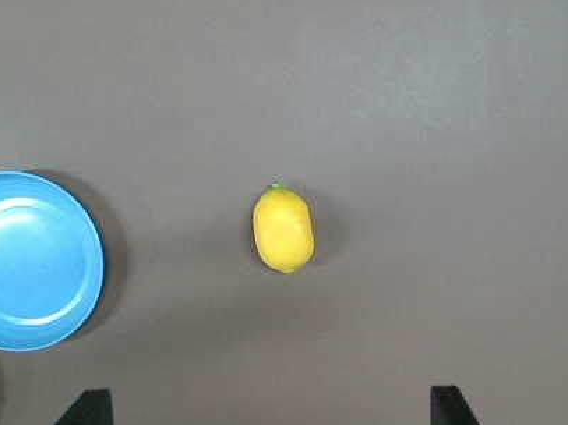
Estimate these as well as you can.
the lemon real width: 6.0 cm
real length of the lemon: 9.2 cm
